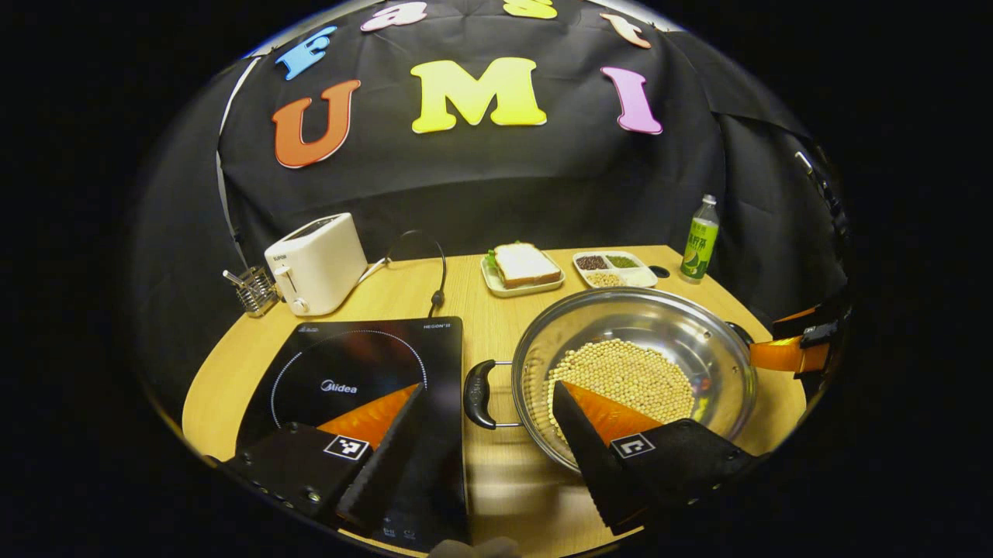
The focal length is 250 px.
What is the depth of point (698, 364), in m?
0.202
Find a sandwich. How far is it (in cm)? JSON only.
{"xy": [525, 268], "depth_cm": 42.9}
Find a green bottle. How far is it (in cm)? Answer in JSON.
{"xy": [701, 239], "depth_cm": 33.2}
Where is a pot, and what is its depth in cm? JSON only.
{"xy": [646, 316], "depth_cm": 27.1}
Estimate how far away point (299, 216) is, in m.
0.521
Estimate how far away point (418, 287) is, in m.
0.466
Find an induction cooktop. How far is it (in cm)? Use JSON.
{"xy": [346, 363], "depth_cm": 22.9}
